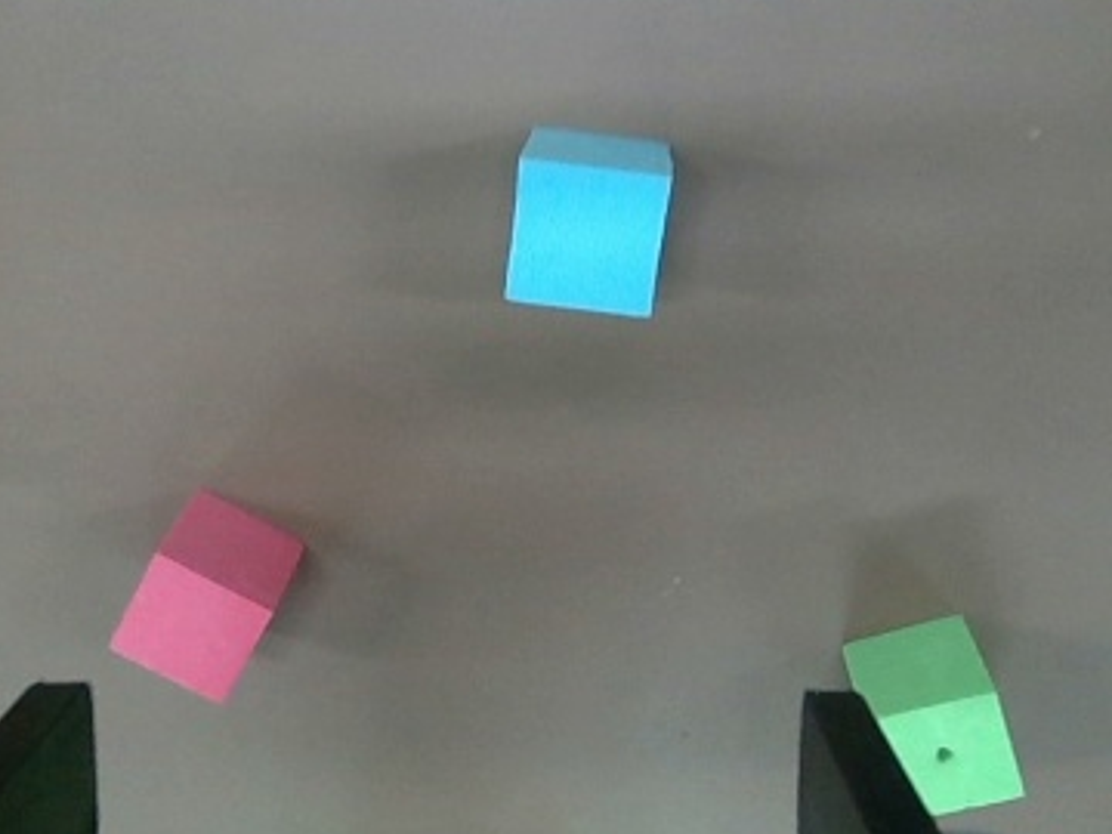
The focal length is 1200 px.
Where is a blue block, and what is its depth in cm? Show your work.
Location: (591, 205)
Opposite edges: (577, 310), (600, 136)
Size in pixels = √((600 - 577)² + (310 - 136)²) = 176 px
Real size ≈ 7.3 cm
Depth = focal length · real size / size in pixels = 1200 · 7.3 / 176 = 49.8 cm
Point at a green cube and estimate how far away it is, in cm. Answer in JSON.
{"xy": [922, 674], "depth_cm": 54.8}
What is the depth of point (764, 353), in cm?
54.4
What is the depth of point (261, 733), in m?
0.629
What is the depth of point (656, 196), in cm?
45.4
